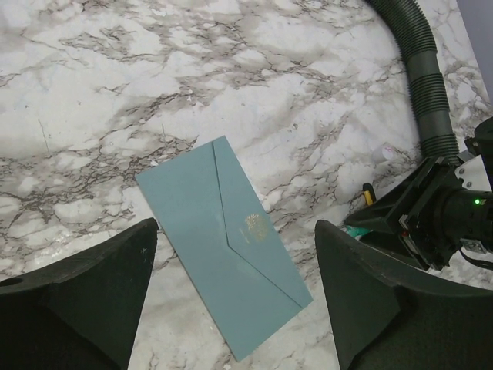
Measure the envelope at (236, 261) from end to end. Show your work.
Physical span ≈ 22.1 cm
Endpoints: (179, 156), (275, 331)
Span in pixels = √((275 − 179)² + (331 − 156)²) = 200 px
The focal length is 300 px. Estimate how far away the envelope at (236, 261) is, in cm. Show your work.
Depth = focal length × physical span ÷ span in pixels = 300 × 22.1 ÷ 200 = 33.1 cm
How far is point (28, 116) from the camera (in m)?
0.28
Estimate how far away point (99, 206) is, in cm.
28.9
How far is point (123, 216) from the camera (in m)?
0.30
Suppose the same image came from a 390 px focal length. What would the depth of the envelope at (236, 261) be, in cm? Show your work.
Depth = focal length × physical span ÷ span in pixels = 390 × 22.1 ÷ 200 = 43.1 cm
